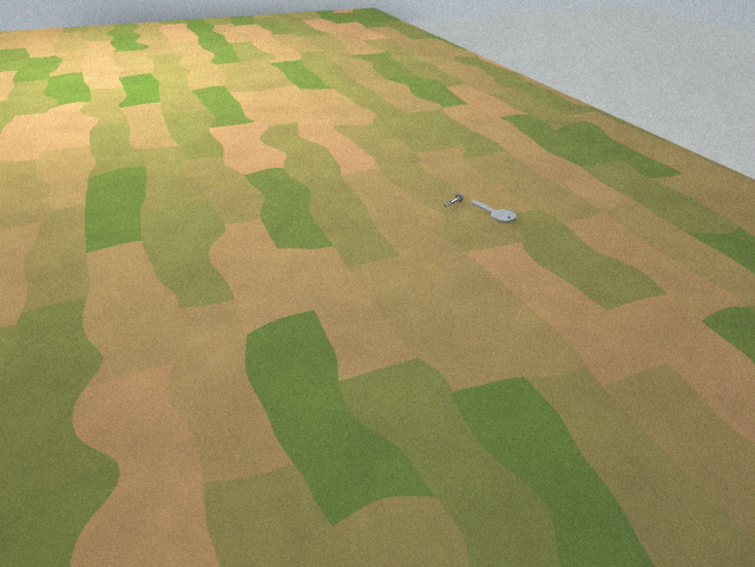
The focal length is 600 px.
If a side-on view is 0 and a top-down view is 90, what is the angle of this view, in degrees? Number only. 34
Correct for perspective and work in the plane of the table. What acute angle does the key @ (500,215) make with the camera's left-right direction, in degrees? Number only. 51
